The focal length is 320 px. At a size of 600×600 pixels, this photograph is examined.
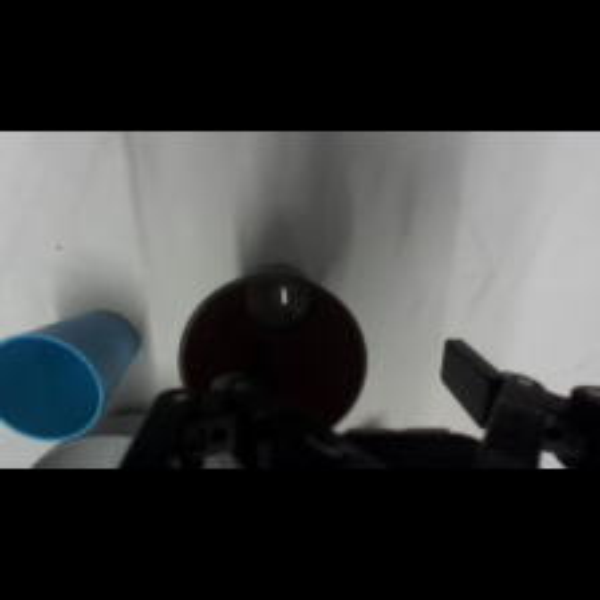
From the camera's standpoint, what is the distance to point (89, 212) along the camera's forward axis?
0.857 feet

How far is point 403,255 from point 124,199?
0.763 feet

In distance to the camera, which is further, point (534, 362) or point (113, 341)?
point (534, 362)

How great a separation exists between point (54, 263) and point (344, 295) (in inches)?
9.69

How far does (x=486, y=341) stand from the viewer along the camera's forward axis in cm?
29.9

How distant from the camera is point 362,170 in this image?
25.6cm

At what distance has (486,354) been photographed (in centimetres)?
30.2

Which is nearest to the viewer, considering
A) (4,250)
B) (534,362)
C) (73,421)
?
(73,421)

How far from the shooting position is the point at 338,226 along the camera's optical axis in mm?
268

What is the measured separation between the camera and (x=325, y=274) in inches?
10.96

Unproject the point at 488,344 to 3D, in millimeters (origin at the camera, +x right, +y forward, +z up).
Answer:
(173, 299, -37)

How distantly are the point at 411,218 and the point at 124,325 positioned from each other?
258 mm

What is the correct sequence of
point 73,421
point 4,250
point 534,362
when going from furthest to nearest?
point 534,362 → point 4,250 → point 73,421

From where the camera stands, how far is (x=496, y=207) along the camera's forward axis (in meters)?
0.27

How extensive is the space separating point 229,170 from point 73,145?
0.389 ft

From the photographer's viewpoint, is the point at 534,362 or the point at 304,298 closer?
the point at 304,298

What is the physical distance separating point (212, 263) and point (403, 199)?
0.544 feet

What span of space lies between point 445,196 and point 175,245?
0.740 feet

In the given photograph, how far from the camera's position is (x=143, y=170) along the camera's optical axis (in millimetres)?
253

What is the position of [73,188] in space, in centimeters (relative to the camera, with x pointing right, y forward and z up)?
(-18.0, 25.6, 9.1)

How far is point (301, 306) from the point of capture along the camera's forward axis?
263 mm

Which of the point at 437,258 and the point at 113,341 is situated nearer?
the point at 113,341

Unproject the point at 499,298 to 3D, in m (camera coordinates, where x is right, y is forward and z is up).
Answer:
(0.176, 0.288, 0.005)
